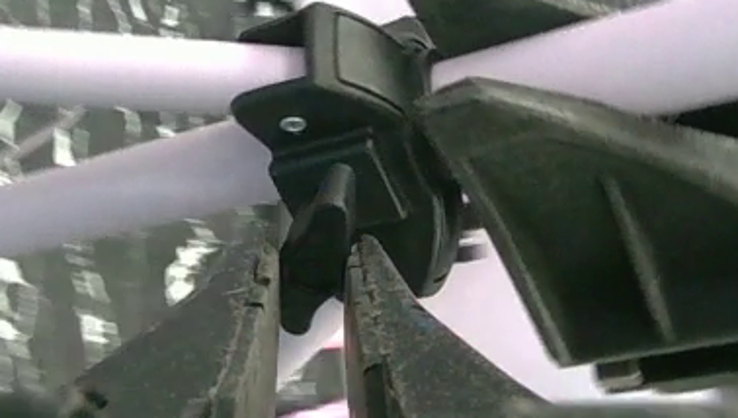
What distance separates point (604, 376) from point (686, 295)? (in cm) Round it. Answer: 3
Estimate the real-world distance between point (410, 77) and point (668, 245). (in cm) Round it. Answer: 6
Estimate, in the real 3D scene, the distance from point (731, 94) to point (147, 364). (in cm) Round it. Answer: 11
does point (668, 245) exceed 10 centimeters in distance from the camera Answer: Yes
Distance to point (604, 376) exceeds distance to point (731, 94) by how much? (in cm) Round it. Answer: 5
Is point (686, 295) set back farther from the camera than point (393, 327)? Answer: Yes
